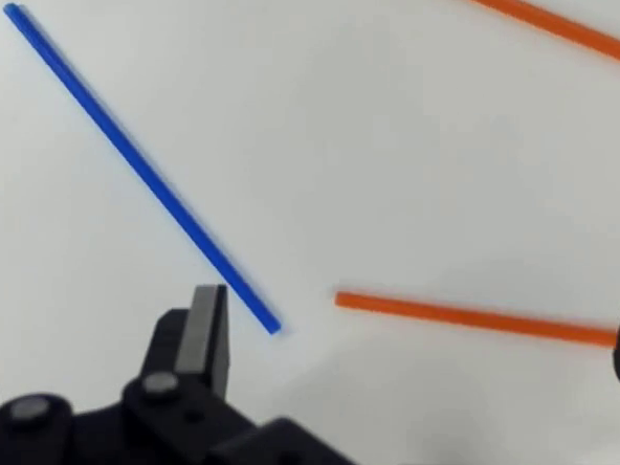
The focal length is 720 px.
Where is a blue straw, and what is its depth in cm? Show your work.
Location: (142, 169)
Edge pixels: (8, 4), (276, 331)
Span in pixels = √((276 − 8)² + (331 − 4)²) = 423 px
Real span ≈ 24.9 cm
Depth = focal length × real span ÷ span in pixels = 720 × 24.9 ÷ 423 = 42.4 cm
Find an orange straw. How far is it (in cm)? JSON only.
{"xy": [478, 316], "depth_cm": 36.2}
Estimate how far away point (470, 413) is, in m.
0.374
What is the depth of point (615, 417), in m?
0.348
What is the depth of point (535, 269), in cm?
34.7
